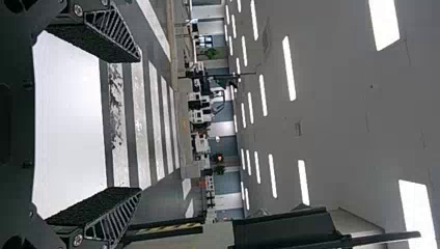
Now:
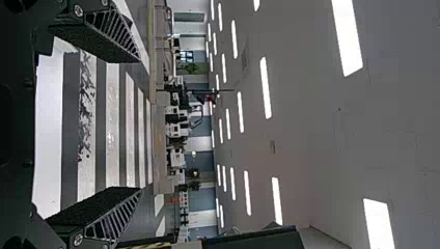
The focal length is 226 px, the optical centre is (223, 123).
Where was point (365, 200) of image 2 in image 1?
[401, 182]
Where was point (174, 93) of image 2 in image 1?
[196, 80]
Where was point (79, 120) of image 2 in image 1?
[110, 110]
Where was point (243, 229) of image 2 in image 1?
[271, 211]
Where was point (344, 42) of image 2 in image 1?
[376, 12]
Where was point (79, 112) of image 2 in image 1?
[109, 102]
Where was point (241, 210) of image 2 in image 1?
[266, 192]
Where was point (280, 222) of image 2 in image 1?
[308, 204]
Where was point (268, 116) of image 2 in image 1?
[292, 98]
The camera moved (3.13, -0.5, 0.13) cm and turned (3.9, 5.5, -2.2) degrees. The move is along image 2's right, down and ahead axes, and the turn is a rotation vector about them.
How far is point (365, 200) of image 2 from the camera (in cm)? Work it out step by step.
Match in image 1: (401, 182)
Lens distortion: small
With the camera's turn undone = (401, 182) rotated by (-3.9, -5.5, 2.2) degrees = (369, 200)
Parallax in x = 369 − 365 = 4 px, too small to triangulate
Estimated depth ≈ 207.0 cm
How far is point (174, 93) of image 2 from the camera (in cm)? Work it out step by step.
Match in image 1: (196, 80)
Lens distortion: small
With the camera's turn undone = (196, 80) rotated by (-3.9, -5.5, 2.2) degrees = (175, 94)
Parallax in x = 175 − 174 = 1 px, too small to triangulate
Estimated depth ≈ 925.2 cm
